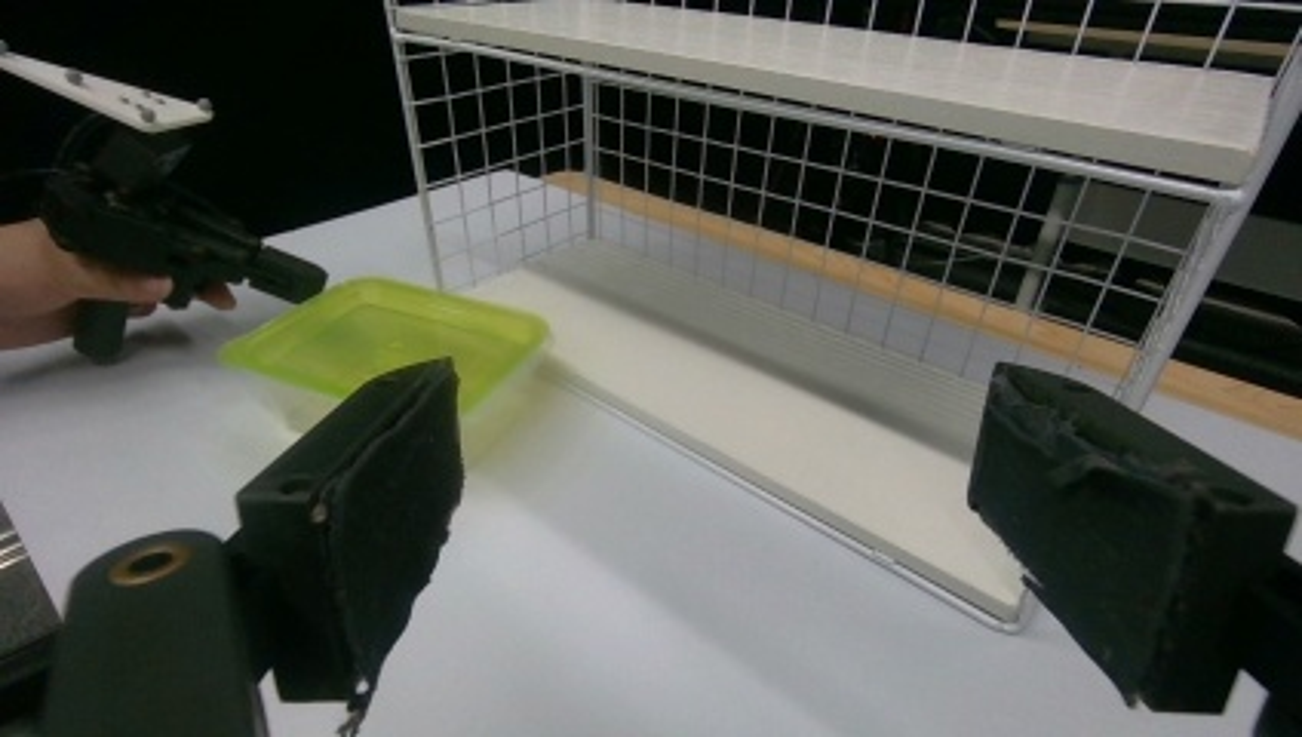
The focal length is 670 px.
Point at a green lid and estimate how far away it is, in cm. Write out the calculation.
Location: (373, 327)
Edges: (267, 325), (528, 362)
Size in the image = √((528 - 267)² + (362 - 325)²) = 264 px
Actual size ≈ 14.9 cm
Depth = focal length × actual size / size in the image = 670 × 14.9 / 264 = 37.8 cm
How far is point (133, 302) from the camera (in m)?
0.382
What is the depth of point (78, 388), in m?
0.405
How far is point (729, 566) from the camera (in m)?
0.304
